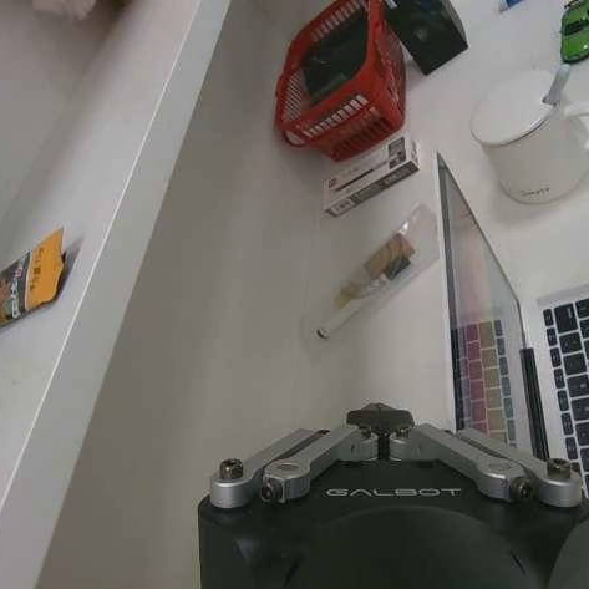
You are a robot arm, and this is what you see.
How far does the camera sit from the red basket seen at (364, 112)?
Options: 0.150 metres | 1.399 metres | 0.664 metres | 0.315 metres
0.664 metres
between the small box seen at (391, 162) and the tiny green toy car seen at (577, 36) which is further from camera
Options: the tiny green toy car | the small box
the small box
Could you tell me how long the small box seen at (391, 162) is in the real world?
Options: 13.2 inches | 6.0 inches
6.0 inches
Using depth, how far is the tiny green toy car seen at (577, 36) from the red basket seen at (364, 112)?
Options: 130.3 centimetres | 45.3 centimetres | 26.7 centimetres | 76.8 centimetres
26.7 centimetres
